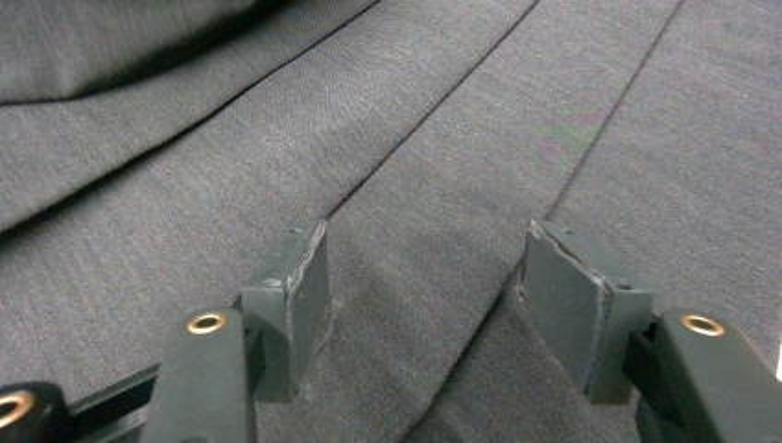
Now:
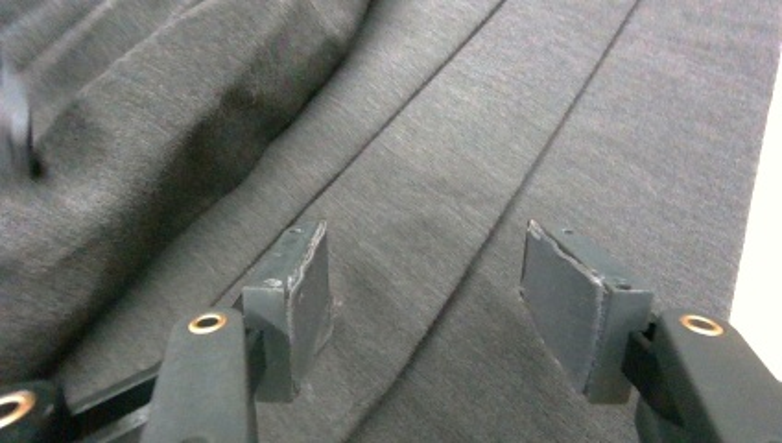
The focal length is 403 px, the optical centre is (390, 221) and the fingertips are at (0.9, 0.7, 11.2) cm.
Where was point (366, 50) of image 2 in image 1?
[393, 48]
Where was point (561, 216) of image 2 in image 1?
[599, 234]
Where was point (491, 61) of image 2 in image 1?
[523, 66]
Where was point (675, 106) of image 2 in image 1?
[718, 121]
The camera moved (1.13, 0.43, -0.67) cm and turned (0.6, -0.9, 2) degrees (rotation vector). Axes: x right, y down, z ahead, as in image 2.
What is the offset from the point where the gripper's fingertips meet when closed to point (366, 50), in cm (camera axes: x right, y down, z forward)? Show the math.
Match in image 1: (393, 48)
Lens distortion: small
Without the rotation = (393, 48) rotated by (-0.6, 0.9, -2) degrees = (393, 53)
Shift in x = 393 - 366 = 27 px
Pixels from centre = 393 - 390 = 3 px
Depth = (focal length * move right - pixels from centre * move ahead) / shift = (403 * 1.13 - 3 * (-0.67)) / 27 = (455.39 - (-2.01)) / 27 = 457.4 / 27 = 16.9 cm
Right of the camera = (x - centre x) * depth / focal length = (366 - 390) * 16.9 / 403 = -1.0 cm
Down from the camera = (y - centre y) * depth / focal length = (50 - 221) * 16.9 / 403 = -7.2 cm
From the fingertips = (right, down, depth) - fingertips = (-1.0, -7.2, 16.9) - (0.9, 0.7, 11.2) = (-1.9, -7.9, 5.7) cm
Between the fingers? no
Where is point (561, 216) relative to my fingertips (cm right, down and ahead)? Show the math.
Match in image 1: (599, 234)
Lens distortion: small
Without the rotation = (599, 234) rotated by (-0.6, 0.9, -2) degrees = (608, 231)
Shift in x = 608 - 561 = 47 px
Pixels from centre = 608 - 390 = 218 px
Depth = (focal length * move right - pixels from centre * move ahead) / shift = (403 * 1.13 - 218 * (-0.67)) / 47 = (455.39 - (-146.06)) / 47 = 601.45 / 47 = 12.8 cm
Right of the camera = (x - centre x) * depth / focal length = (561 - 390) * 12.8 / 403 = 5.4 cm
Down from the camera = (y - centre y) * depth / focal length = (216 - 221) * 12.8 / 403 = -0.2 cm
From the fingertips = (right, down, depth) - fingertips = (5.4, -0.2, 12.8) - (0.9, 0.7, 11.2) = (4.5, -0.9, 1.6) cm
Between the fingers? no
